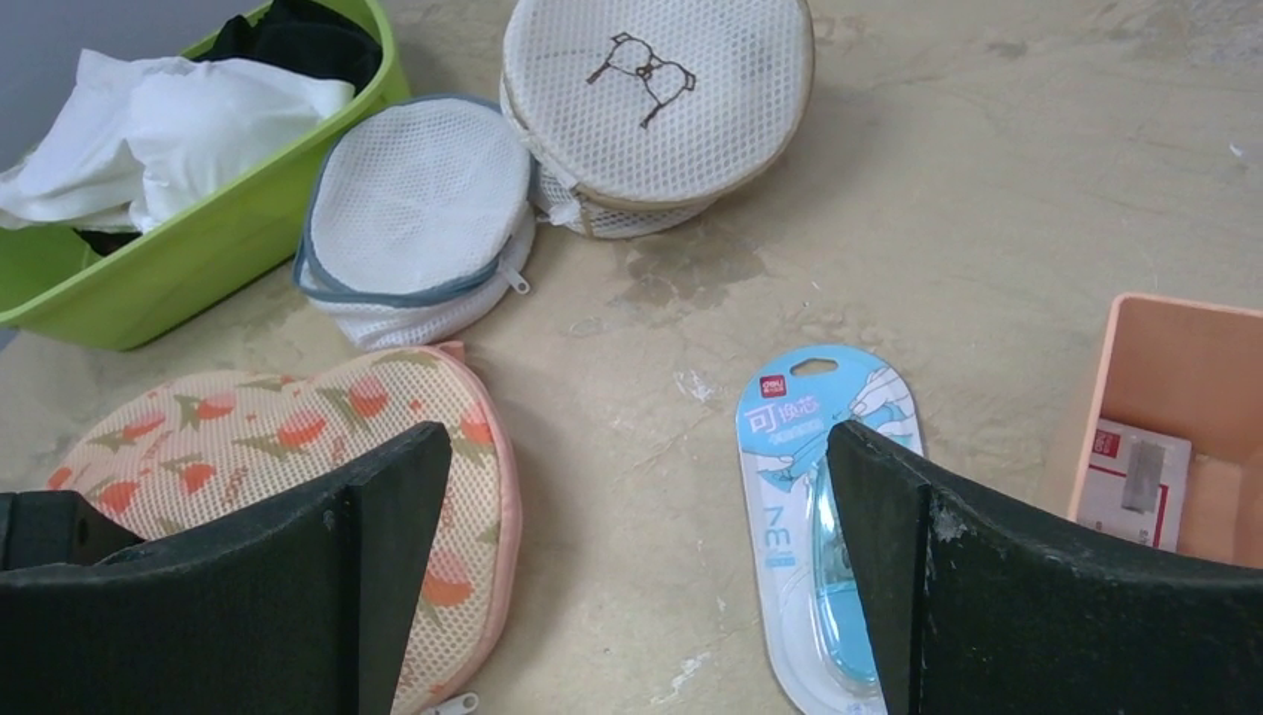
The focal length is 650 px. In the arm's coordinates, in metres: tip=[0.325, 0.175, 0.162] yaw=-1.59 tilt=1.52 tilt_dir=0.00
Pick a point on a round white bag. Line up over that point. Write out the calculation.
Round white bag: at (656, 90)
Going straight down, the gripper lands at: (752, 603)
Offset right in the image ≈ -0.010 m
Offset up in the image ≈ 0.237 m
Image right, in the arm's axes = (cos(yaw), sin(yaw)) = (cos(-1.59), sin(-1.59)) = (-0.019, -1.000)
Image up, in the arm's axes = (-sin(yaw), cos(yaw)) = (1.000, -0.019)
Move = offset right × image right + offset up × image up = -0.010 × (-0.019, -1.000) + 0.237 × (1.000, -0.019) = (0.237, 0.005) m
Target = tip + move = (0.325, 0.175) + (0.237, 0.005) = (0.562, 0.180) m
Distance to move = √(0.237² + 0.005²) = 0.237 m
Lined up already (within 0.02 m)? 0.237 ≥ 0.02, so no
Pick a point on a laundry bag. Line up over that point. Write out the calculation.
Laundry bag: at (419, 234)
Going straight down, the gripper lands at: (752, 603)
Offset right in the image ≈ -0.184 m
Offset up in the image ≈ 0.235 m
Image right, in the arm's axes = (cos(yaw), sin(yaw)) = (cos(-1.59), sin(-1.59)) = (-0.019, -1.000)
Image up, in the arm's axes = (-sin(yaw), cos(yaw)) = (1.000, -0.019)
Move = offset right × image right + offset up × image up = -0.184 × (-0.019, -1.000) + 0.235 × (1.000, -0.019) = (0.238, 0.180) m
Target = tip + move = (0.325, 0.175) + (0.238, 0.180) = (0.563, 0.355) m
Distance to move = √(0.238² + 0.180²) = 0.298 m
Lined up already (within 0.02 m)? 0.298 ≥ 0.02, so no
